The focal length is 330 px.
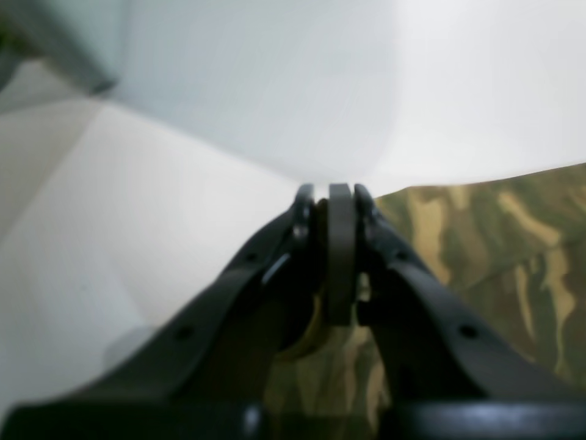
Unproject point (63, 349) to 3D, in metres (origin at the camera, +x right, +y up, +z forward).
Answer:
(-0.131, -0.074, 0.204)

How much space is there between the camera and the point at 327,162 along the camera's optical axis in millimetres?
204

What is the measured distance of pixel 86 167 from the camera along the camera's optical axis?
0.730 feet

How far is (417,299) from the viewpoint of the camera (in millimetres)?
68

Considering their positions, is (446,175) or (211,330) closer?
(211,330)

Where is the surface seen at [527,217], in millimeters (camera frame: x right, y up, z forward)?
(130, 1, 171)

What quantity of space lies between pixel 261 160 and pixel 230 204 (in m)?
0.033

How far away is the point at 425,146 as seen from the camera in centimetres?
19.9

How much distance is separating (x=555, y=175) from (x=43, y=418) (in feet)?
0.793

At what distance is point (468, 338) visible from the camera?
2.26 inches

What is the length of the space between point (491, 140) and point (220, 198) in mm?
171

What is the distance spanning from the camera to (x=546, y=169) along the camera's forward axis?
187 millimetres

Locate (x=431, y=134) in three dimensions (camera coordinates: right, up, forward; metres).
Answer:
(0.086, 0.053, 0.199)

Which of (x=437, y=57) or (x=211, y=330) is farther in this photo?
(x=437, y=57)

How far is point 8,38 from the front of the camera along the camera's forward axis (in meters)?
0.247

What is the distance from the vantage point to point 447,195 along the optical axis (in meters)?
0.172

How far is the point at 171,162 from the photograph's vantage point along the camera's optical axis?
21.7 centimetres

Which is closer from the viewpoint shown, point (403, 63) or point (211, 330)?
point (211, 330)

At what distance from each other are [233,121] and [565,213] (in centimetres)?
20.6

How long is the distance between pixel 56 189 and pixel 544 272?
29.0 cm

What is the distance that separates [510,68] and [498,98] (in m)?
0.023
